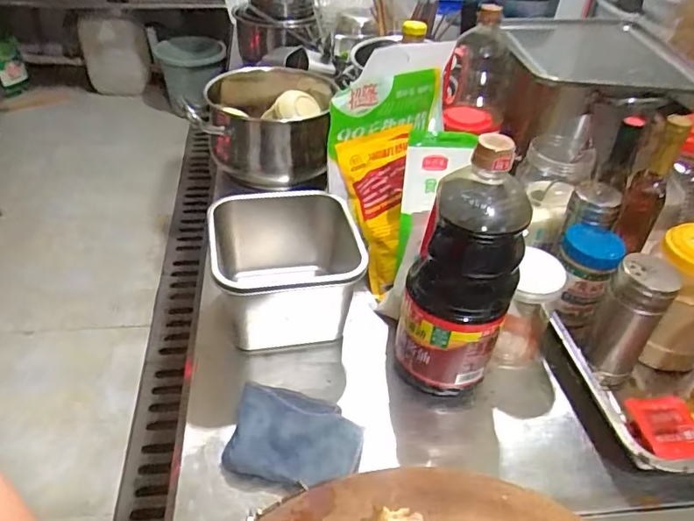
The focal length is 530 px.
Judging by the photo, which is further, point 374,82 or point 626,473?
point 374,82

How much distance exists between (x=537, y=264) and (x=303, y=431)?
326 mm

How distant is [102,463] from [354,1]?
1.332 metres

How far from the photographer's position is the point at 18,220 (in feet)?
6.146

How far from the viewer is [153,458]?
0.744m

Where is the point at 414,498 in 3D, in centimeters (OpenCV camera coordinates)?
(5.7, 20.1, 45.1)

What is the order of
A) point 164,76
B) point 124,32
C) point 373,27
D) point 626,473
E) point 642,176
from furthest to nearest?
point 164,76 → point 124,32 → point 373,27 → point 642,176 → point 626,473

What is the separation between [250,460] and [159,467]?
26.8cm

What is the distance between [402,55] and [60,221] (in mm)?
1653

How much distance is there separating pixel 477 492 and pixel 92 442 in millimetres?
1303

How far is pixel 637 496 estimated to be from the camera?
20.98 inches

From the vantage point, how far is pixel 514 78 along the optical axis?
854 mm

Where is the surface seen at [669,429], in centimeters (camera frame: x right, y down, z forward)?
(33.8, 17.7, 56.0)

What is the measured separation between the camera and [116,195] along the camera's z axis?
200.1 centimetres

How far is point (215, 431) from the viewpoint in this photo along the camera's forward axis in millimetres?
595

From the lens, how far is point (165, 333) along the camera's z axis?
0.927 metres

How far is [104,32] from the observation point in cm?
188.0

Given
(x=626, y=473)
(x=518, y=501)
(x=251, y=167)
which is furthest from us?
(x=251, y=167)

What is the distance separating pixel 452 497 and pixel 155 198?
1773 millimetres

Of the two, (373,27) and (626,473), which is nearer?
(626,473)

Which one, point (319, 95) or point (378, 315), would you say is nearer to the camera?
point (378, 315)

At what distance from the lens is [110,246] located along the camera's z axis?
186.4 cm

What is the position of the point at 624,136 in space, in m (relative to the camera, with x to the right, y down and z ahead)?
(0.358, -0.160, 0.690)
